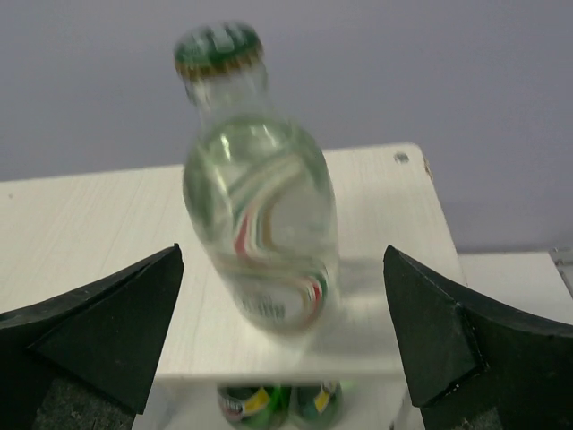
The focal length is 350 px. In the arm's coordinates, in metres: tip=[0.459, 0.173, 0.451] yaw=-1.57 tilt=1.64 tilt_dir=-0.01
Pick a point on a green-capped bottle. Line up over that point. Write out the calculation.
Green-capped bottle: at (260, 196)
Where the gripper would land: (281, 256)
Offset right in the image ≈ -0.004 m
Offset up in the image ≈ 0.008 m
Image right, in the arm's axes = (cos(yaw), sin(yaw)) = (cos(-1.57), sin(-1.57)) = (0.001, -1.000)
Image up, in the arm's axes = (-sin(yaw), cos(yaw)) = (1.000, 0.001)
Move = offset right × image right + offset up × image up = -0.004 × (0.001, -1.000) + 0.008 × (1.000, 0.001) = (0.008, 0.004) m
Target = tip + move = (0.459, 0.173) + (0.008, 0.004) = (0.467, 0.177) m
Length of the move = √(0.008² + 0.004²) = 0.009 m
Already lined up (within 0.02 m)? 0.009 < 0.02, so yes
